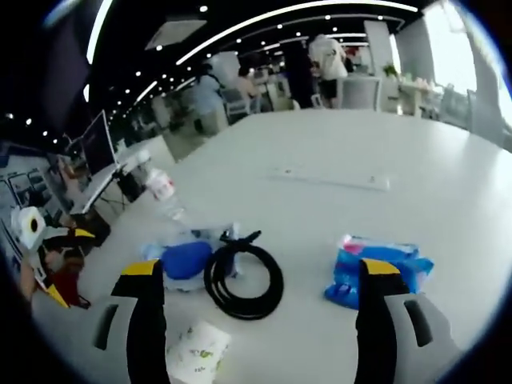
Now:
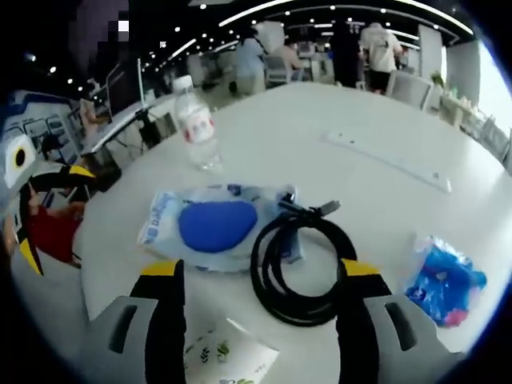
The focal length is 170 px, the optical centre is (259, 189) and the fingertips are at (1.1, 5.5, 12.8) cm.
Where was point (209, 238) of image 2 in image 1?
[182, 270]
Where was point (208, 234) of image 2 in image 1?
[181, 267]
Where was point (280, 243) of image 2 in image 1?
[224, 265]
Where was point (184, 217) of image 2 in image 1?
[164, 258]
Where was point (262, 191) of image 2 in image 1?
[212, 232]
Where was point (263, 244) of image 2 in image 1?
[213, 267]
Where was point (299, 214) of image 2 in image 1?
[232, 244]
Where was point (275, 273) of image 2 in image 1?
[223, 286]
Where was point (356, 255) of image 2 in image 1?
[278, 266]
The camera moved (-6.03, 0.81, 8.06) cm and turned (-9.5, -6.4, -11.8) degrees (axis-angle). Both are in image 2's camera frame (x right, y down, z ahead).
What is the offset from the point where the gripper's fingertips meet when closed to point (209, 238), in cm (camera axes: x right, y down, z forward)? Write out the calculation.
Match in image 1: (182, 270)
Lens distortion: too large to triangulate
Estimated depth ≈ 18.4 cm
Right of the camera ≈ -5.8 cm
Down from the camera ≈ 5.7 cm
Offset = (right, down, depth) − fingertips = (-5.8, 5.7, 18.4) − (1.1, 5.5, 12.8) = (-6.9, 0.2, 5.6) cm
If I closed now, would that point be between the fingertips? no
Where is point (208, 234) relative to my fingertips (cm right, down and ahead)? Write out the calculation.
Match in image 1: (181, 267)
Lens distortion: too large to triangulate
Estimated depth ≈ 18.9 cm
Right of the camera ≈ -6.0 cm
Down from the camera ≈ 5.4 cm
Offset = (right, down, depth) − fingertips = (-6.0, 5.4, 18.9) − (1.1, 5.5, 12.8) = (-7.1, -0.1, 6.1) cm
If I closed now, would that point be between the fingertips? no
